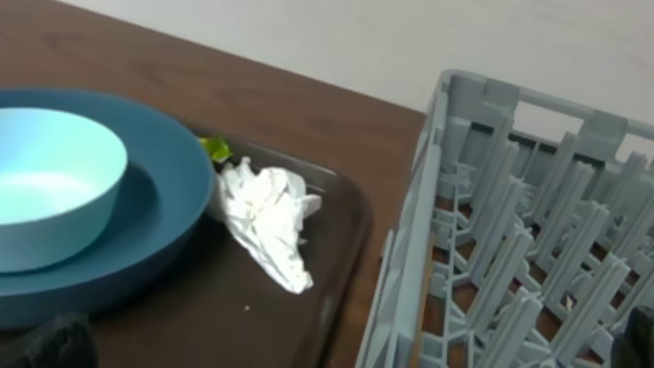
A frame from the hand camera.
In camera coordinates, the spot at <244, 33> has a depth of 62.8 cm.
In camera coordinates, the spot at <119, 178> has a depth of 30.7 cm.
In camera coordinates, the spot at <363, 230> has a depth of 40.0 cm.
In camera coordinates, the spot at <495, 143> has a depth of 47.0 cm.
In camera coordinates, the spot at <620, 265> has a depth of 28.5 cm.
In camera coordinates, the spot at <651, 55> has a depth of 52.0 cm.
